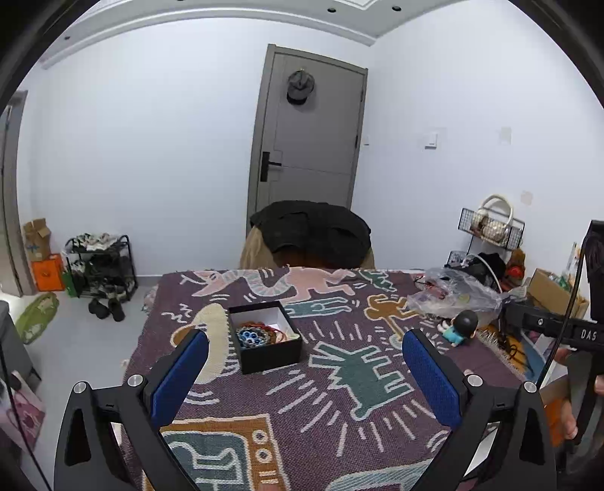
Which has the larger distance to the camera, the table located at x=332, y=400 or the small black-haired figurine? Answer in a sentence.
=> Of the table and the small black-haired figurine, the camera is farther from the small black-haired figurine.
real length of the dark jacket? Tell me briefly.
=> Physically, the dark jacket is about 487 millimetres in length.
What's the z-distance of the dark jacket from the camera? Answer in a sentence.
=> Seen from the camera, the dark jacket lies at a depth of 897 millimetres.
